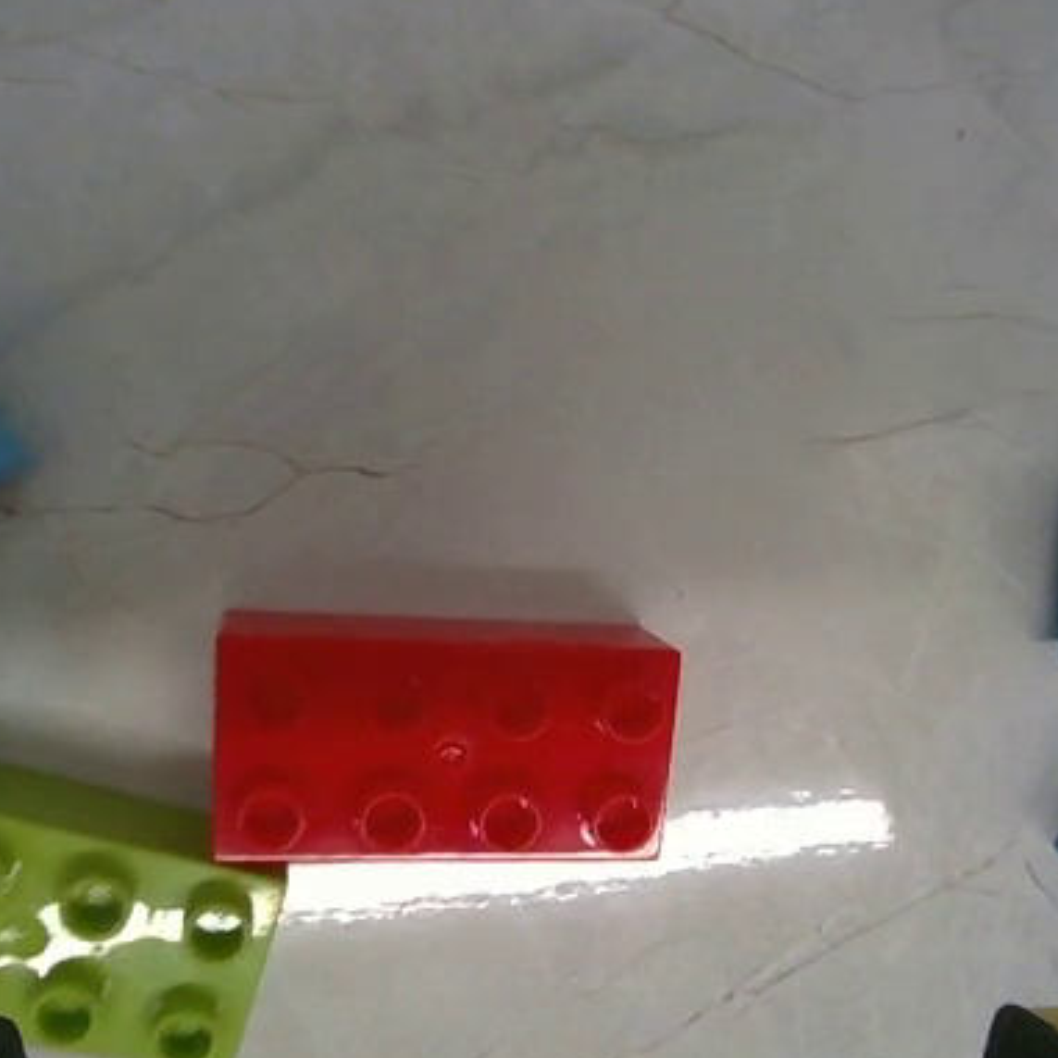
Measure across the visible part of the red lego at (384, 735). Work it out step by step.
Physical span ≈ 6.2 cm
Edge pixels: (215, 735), (670, 735)
Span in pixels = 670 - 215 = 455 px
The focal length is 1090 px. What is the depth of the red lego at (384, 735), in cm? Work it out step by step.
Distance from the camera = focal length × physical span / span in pixels = 1090 × 6.2 / 455 = 14.9 cm
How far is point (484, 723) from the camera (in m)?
0.148
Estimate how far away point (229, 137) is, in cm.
14.4
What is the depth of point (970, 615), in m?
0.179
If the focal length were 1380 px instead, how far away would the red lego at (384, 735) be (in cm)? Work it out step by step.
Distance from the camera = focal length × physical span / span in pixels = 1380 × 6.2 / 455 = 18.8 cm
